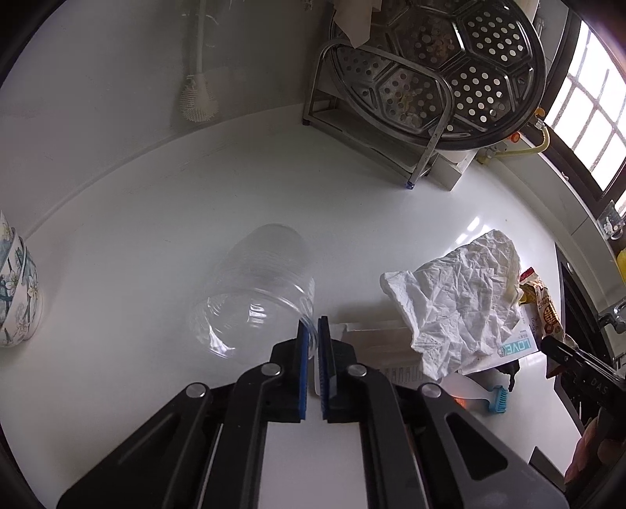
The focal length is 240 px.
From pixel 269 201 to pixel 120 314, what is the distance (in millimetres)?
185

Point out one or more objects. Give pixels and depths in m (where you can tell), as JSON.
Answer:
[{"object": "paper", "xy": [457, 297], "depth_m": 0.148}, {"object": "steamer rack", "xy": [430, 78], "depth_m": 0.200}, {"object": "white counter", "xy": [156, 219], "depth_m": 0.207}, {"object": "clear plastic cup", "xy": [254, 289]}]

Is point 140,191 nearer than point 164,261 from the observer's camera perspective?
No

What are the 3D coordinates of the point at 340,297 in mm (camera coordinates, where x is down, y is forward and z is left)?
(29, 198, -23)

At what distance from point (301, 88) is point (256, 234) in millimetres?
274

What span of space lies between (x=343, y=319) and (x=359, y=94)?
1.004ft

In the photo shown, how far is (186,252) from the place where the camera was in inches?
7.61

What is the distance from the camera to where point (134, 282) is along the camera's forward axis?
0.545ft

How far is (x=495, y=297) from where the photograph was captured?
0.494 feet

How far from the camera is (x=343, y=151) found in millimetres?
334

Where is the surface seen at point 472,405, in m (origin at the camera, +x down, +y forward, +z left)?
(0.127, 0.150, -0.141)

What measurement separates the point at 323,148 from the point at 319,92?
0.359ft

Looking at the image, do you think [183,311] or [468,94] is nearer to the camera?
[183,311]

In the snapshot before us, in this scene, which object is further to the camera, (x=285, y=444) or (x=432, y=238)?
(x=432, y=238)

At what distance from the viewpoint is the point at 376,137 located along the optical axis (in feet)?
1.069

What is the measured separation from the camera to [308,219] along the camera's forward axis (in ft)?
0.789

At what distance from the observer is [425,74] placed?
20.1 cm

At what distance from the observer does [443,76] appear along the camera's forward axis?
0.195m
